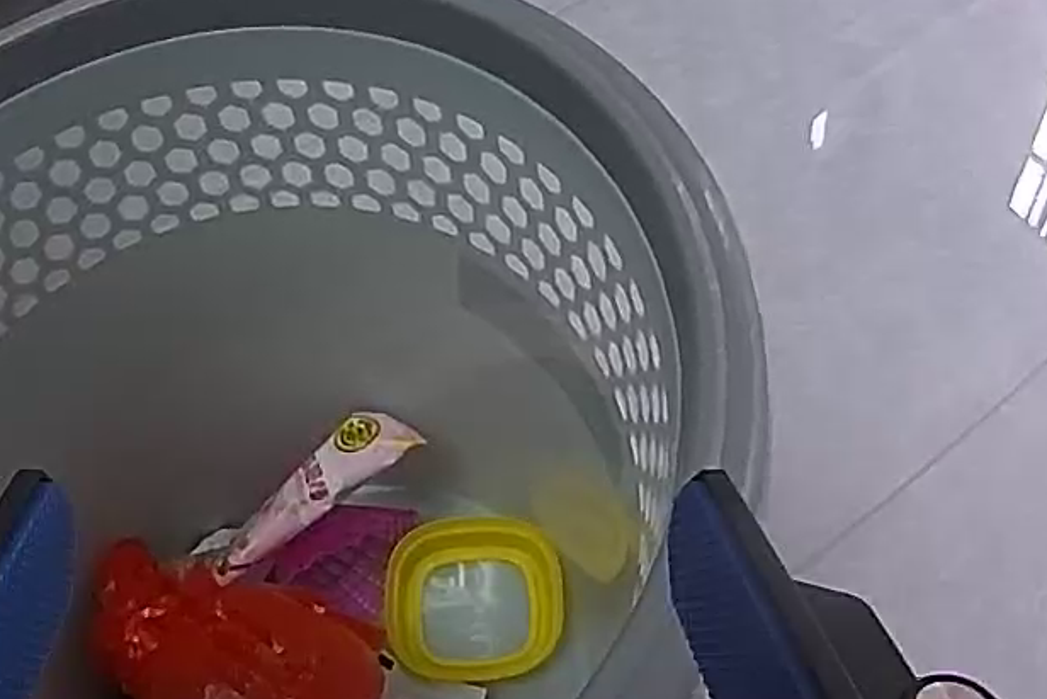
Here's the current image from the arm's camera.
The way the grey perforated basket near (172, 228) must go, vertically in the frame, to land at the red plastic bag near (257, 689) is down.
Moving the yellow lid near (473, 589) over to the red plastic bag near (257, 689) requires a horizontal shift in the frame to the left.
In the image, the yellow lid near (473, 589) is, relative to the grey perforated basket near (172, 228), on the right.
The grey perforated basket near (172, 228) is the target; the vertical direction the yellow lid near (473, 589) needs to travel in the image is up.
